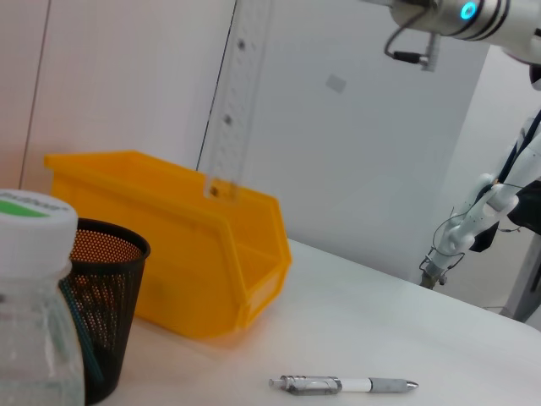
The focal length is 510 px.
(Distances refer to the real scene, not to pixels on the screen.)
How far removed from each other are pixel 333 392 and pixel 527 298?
1.676 metres

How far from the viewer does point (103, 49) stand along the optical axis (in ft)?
1.923

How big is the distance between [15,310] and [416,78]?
73.4 centimetres

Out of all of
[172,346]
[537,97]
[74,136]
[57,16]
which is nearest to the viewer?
[172,346]

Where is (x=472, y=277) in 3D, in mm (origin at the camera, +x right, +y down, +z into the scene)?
(950, 333, 2382)

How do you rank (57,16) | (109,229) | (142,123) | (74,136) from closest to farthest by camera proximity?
(109,229), (57,16), (74,136), (142,123)

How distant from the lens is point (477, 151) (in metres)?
2.398

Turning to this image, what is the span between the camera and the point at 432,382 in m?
0.494

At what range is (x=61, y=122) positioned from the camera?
559 millimetres

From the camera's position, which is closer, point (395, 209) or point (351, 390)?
point (351, 390)

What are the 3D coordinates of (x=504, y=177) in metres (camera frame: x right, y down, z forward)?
(0.874, -0.103, 1.899)

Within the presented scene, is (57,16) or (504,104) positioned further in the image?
(504,104)

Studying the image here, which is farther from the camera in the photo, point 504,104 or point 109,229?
point 504,104

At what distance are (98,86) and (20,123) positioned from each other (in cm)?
11.5

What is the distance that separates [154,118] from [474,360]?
1.669 feet

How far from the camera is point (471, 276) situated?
2.381 m

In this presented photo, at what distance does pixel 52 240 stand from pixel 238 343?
34.4 centimetres

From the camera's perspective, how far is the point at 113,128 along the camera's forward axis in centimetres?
64.8

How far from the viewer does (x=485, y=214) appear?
1.748 meters

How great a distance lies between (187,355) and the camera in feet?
1.392

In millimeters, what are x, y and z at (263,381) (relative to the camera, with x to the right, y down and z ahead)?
(-1, 142, 418)

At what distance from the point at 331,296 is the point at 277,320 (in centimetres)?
12.8

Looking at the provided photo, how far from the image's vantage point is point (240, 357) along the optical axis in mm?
444
